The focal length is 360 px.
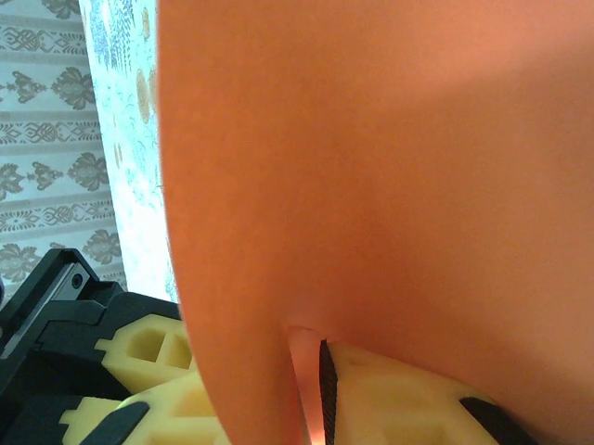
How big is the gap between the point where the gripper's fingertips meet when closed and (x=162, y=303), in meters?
0.059

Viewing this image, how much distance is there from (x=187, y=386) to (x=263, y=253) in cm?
2.9

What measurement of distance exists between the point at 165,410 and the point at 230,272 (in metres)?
0.026

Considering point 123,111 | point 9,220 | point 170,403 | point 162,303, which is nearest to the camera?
point 170,403

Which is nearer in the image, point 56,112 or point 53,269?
point 53,269

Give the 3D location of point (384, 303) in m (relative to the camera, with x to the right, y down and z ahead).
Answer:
(0.019, 0.018, 0.079)

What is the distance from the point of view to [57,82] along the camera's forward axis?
23.41 inches

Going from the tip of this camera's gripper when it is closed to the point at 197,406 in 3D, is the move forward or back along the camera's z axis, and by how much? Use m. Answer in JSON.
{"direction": "back", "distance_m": 0.028}

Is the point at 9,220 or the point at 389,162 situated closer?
the point at 389,162

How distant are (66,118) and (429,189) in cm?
70.9

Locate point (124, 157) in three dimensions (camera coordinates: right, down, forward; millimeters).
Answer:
(-190, -71, 391)

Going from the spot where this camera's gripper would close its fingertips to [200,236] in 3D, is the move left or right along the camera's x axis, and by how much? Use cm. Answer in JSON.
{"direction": "left", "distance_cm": 1.7}

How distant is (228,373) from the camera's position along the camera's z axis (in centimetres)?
6.3

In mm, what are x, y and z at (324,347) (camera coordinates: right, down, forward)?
(6, 30, 86)

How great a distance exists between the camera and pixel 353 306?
82 millimetres

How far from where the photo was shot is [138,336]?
0.117 metres

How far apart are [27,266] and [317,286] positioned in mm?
717

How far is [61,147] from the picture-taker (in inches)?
24.16

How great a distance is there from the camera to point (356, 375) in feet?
0.234

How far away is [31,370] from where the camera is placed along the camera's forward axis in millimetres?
107

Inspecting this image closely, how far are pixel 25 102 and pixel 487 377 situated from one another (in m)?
0.730

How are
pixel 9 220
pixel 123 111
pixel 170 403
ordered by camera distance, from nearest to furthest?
pixel 170 403 < pixel 123 111 < pixel 9 220

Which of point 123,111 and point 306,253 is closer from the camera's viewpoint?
point 306,253

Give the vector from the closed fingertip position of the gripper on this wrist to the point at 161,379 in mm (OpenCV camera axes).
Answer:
(-43, 12, 15)

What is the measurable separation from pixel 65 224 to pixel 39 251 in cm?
6.1

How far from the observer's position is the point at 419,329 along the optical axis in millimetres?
75

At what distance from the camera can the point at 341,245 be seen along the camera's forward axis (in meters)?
0.078
